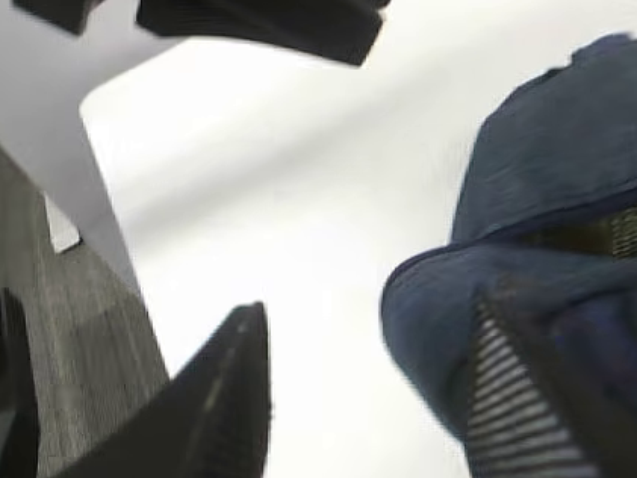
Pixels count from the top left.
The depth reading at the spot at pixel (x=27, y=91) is 68.5 centimeters.
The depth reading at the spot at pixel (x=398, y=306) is 19.2 centimeters.
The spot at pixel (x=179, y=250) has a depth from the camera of 52.9 centimeters.
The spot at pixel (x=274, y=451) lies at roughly 39.4 centimeters from the camera.
